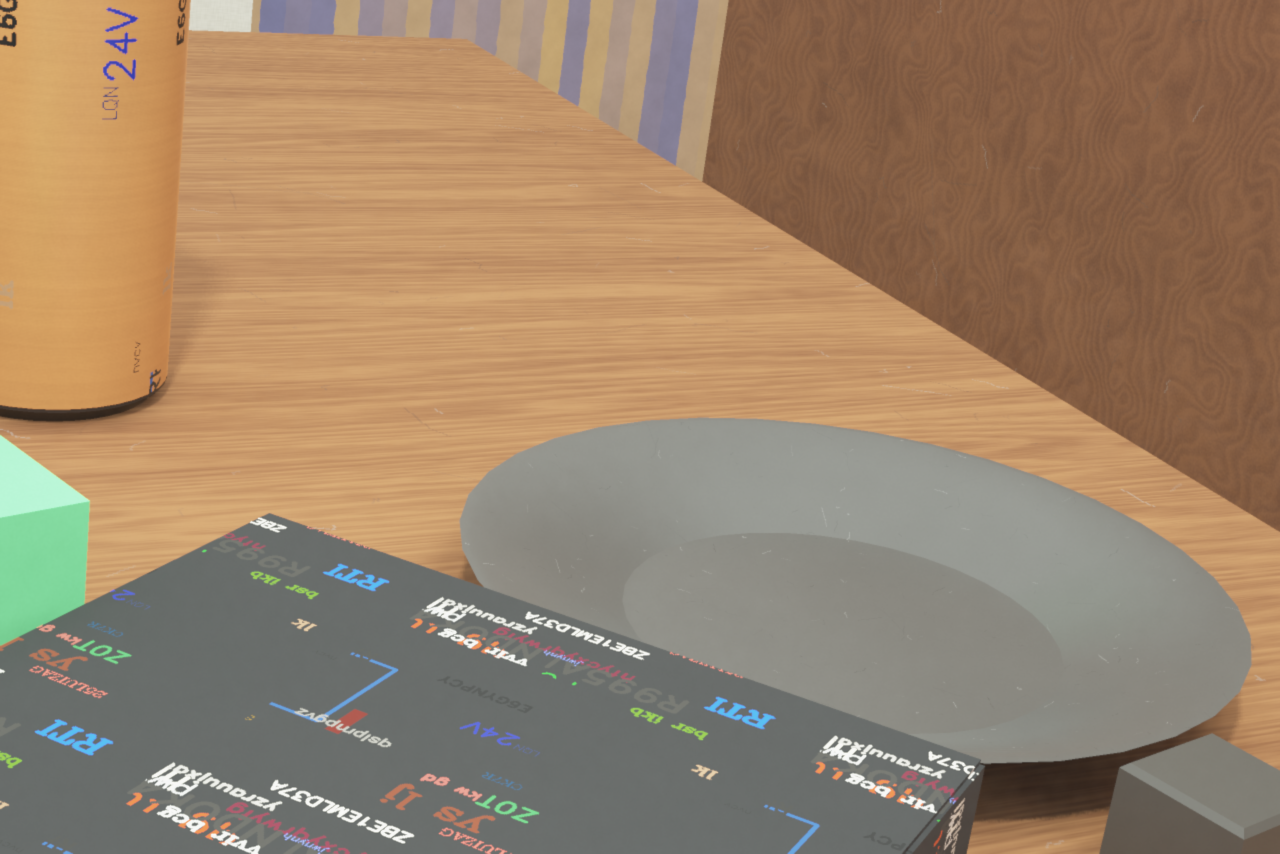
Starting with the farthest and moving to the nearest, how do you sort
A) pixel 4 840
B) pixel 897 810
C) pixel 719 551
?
pixel 719 551 > pixel 897 810 > pixel 4 840

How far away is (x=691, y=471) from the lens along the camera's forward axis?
59.4 centimetres

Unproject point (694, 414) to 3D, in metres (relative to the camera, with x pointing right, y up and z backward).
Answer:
(0.016, 0.004, -0.673)

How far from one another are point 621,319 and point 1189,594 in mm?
253

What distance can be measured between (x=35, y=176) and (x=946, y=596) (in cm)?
25.0

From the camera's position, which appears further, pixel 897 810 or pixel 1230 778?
pixel 1230 778

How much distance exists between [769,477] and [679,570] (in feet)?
0.18

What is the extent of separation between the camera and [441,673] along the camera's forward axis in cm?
42.5

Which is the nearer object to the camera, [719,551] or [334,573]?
[334,573]

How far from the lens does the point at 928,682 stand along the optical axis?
0.52 m

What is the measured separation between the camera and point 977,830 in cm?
46.5

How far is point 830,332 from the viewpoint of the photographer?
0.76m

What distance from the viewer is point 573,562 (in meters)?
0.54

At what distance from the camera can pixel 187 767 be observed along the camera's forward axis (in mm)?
382

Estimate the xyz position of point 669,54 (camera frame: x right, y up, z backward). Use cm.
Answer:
(4.5, 57.2, -350.9)

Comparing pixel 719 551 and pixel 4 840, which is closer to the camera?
pixel 4 840

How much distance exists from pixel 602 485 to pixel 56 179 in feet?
0.52

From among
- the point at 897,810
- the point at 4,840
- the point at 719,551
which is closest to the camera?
the point at 4,840

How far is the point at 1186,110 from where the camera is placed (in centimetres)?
89.6

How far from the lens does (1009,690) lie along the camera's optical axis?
20.42 inches

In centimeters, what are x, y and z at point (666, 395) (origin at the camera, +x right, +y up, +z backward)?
(0.8, 0.9, -68.5)

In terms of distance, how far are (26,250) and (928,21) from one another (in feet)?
1.86

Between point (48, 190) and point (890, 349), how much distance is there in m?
0.29
